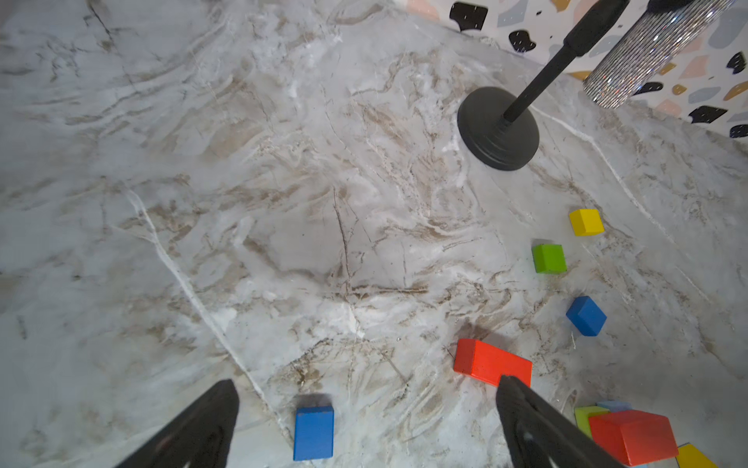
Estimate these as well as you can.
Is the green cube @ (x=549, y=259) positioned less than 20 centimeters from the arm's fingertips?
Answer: No.
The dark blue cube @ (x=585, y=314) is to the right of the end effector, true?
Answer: Yes.
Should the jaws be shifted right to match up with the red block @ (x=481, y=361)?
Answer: Yes.
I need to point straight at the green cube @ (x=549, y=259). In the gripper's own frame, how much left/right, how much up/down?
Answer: Right by 20.9 centimeters and down by 5.9 centimeters.
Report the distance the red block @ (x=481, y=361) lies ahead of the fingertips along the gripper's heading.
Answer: About 10.3 centimeters.
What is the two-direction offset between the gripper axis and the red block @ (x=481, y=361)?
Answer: Right by 10.1 centimeters and down by 10.2 centimeters.
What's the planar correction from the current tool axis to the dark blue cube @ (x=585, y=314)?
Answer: Right by 24.3 centimeters and down by 10.6 centimeters.
